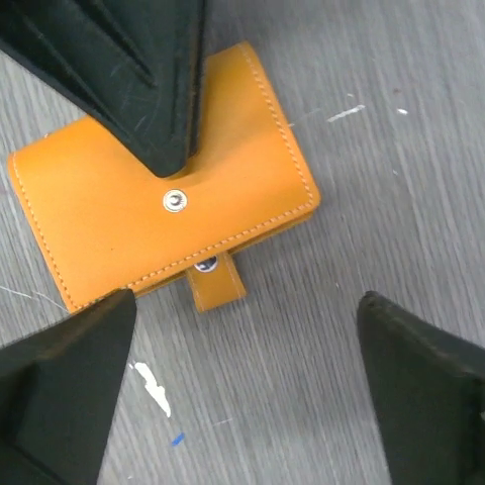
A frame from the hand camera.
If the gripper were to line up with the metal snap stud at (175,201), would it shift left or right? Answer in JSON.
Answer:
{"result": "left"}
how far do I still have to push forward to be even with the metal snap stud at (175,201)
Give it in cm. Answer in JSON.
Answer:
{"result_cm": 3.6}
